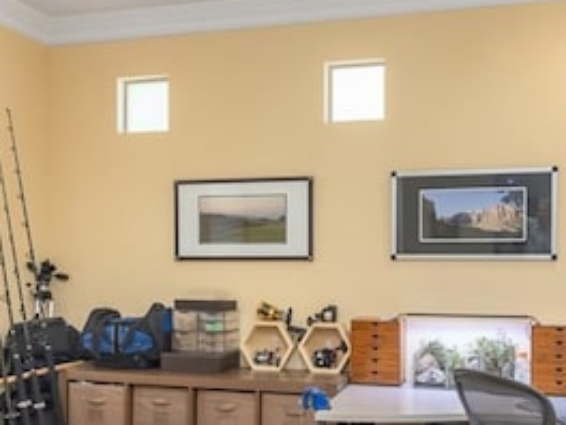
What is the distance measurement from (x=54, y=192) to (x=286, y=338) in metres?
1.71

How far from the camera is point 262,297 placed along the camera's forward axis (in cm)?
393

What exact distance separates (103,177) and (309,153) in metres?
1.26

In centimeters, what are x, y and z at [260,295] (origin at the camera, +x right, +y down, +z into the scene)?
(-12, 47, 394)

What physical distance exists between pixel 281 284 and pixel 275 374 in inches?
21.1

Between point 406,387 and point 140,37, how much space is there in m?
2.48

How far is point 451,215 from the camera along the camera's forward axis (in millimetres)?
3622

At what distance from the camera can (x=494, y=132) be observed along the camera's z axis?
361cm

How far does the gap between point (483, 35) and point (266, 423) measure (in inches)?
86.9

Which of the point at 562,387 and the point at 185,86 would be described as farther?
the point at 185,86

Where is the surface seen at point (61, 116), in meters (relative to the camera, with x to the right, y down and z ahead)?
(-1.32, -0.55, 4.40)

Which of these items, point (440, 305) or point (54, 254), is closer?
point (440, 305)

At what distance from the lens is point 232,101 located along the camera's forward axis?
4.07 m

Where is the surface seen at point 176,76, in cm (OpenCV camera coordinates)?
(-60, -76, 420)

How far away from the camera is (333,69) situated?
3967mm

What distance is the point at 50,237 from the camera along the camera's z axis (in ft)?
14.2

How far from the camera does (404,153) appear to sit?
374 cm

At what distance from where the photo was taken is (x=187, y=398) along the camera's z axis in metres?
3.52

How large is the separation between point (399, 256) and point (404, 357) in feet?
1.71

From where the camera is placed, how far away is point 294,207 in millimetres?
3888

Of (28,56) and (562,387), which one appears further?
(28,56)
